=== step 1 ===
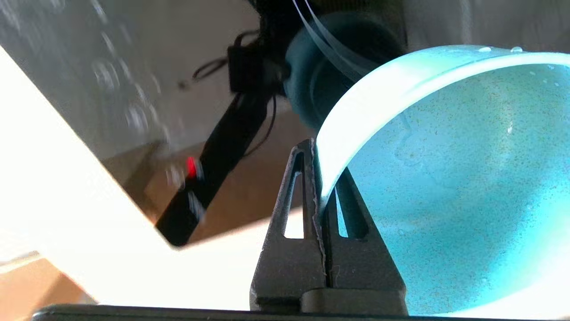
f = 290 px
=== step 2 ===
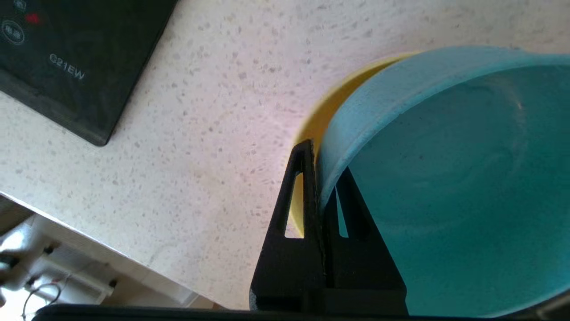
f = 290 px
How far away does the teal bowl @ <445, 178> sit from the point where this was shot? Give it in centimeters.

About 15.5cm.

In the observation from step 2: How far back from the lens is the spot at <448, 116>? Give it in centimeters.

About 13.8cm.

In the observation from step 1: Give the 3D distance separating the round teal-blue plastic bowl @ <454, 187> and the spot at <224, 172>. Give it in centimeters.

About 15.1cm.

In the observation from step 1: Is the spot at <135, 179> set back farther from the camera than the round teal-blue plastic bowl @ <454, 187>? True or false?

True.

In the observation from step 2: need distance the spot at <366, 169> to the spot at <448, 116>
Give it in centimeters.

About 4.6cm.

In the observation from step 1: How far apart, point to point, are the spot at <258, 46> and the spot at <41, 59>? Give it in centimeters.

About 12.4cm.

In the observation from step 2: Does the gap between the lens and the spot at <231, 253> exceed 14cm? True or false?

True.

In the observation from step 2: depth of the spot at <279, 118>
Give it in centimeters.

About 20.3cm.

